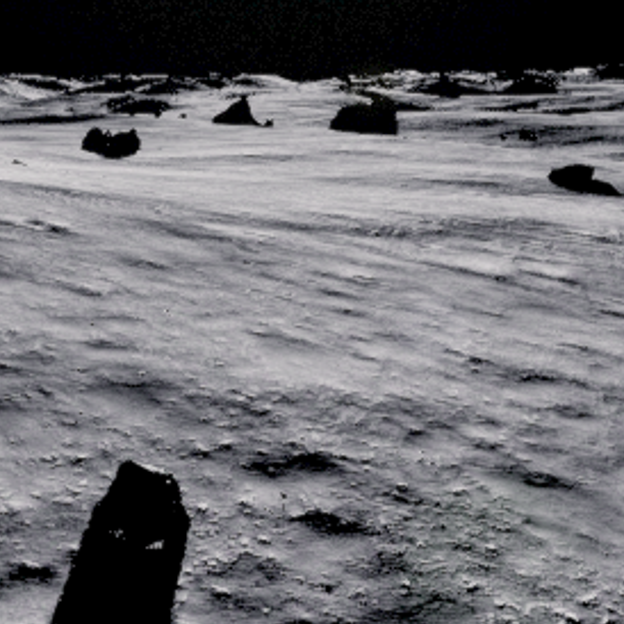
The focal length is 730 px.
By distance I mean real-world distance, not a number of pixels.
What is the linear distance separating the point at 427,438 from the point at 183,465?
2657 millimetres

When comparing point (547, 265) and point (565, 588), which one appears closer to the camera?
point (565, 588)

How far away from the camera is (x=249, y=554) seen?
6.29 m

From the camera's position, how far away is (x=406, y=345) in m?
11.1

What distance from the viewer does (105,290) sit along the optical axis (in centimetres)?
1159

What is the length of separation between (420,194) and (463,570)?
27.1m

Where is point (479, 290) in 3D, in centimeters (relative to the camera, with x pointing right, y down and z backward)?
(343, -47, -1457)

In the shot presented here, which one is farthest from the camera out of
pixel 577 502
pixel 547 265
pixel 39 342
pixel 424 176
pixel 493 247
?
pixel 424 176

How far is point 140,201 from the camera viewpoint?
20.1 metres

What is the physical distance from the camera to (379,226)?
69.5ft

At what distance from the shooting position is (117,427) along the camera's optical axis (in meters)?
7.84

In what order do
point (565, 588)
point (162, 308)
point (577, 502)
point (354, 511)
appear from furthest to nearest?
point (162, 308), point (577, 502), point (354, 511), point (565, 588)

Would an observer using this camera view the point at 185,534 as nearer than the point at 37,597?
No

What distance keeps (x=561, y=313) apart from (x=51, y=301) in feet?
29.1

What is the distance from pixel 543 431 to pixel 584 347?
3677 mm

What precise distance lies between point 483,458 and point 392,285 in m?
6.44

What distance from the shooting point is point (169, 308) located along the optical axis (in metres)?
11.2

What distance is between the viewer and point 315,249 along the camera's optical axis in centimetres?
1629

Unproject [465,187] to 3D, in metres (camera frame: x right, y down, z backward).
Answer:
(8.17, -6.57, -37.18)

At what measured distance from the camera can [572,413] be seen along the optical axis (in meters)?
9.34

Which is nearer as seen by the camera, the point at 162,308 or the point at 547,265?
the point at 162,308

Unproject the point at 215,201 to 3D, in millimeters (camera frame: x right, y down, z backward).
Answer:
(-2923, -3539, -22958)

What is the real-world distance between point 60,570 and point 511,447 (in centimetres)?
474
